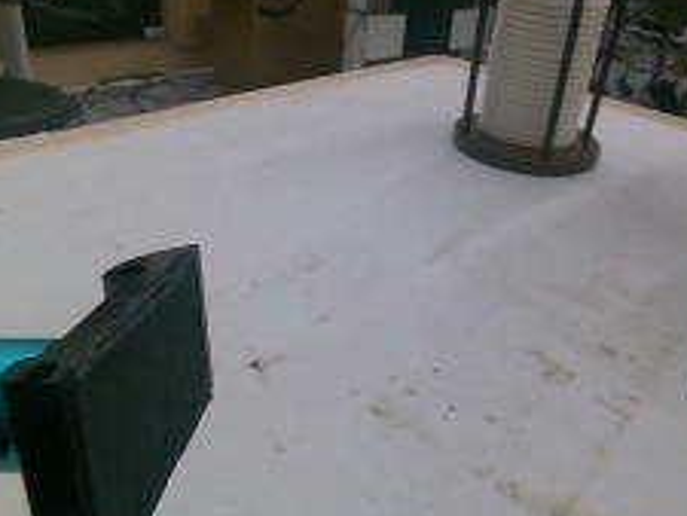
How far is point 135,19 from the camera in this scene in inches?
104.53

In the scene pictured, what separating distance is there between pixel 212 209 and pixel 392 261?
105mm

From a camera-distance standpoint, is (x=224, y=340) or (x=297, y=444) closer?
(x=297, y=444)

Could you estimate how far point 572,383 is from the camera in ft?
0.83

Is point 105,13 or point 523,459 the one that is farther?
point 105,13

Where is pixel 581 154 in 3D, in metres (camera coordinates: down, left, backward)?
(-0.073, -0.168, -0.457)

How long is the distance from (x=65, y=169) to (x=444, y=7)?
1.26 m

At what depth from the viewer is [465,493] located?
20.2 centimetres

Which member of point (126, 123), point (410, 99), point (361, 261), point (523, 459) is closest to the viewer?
point (523, 459)

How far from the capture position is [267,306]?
0.29 meters

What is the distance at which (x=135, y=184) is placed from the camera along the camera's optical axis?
1.272 feet

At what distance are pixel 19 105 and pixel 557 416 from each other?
112.3 cm

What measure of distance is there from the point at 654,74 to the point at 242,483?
3376 mm

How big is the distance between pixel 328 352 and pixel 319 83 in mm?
389

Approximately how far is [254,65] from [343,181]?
7.680 ft

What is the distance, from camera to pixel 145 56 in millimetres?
2687

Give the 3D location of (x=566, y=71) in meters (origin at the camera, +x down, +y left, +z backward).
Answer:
(-0.119, -0.143, -0.416)

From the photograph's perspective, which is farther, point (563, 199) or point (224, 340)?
point (563, 199)

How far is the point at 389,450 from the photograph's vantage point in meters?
0.22

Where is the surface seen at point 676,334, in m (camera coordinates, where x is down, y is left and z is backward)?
(0.034, -0.150, -0.286)

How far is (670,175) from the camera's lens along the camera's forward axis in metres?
0.47

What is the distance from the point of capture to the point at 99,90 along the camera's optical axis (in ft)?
8.36

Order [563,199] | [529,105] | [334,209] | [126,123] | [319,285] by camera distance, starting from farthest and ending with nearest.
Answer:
[126,123]
[529,105]
[563,199]
[334,209]
[319,285]
